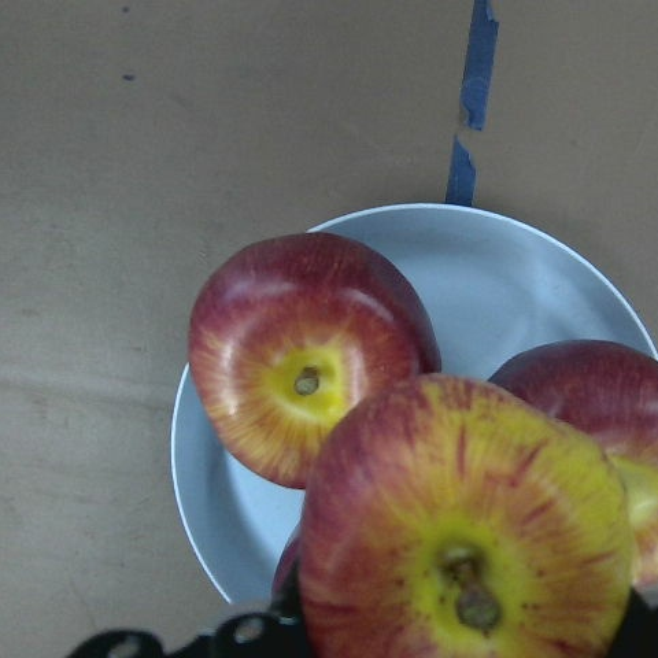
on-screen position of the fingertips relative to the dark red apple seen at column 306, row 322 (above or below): below
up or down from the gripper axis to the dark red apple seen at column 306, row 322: up
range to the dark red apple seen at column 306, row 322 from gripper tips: 7.2 cm
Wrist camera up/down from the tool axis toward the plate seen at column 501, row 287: up
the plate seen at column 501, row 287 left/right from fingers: right by 2.6 cm
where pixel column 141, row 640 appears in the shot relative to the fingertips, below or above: below
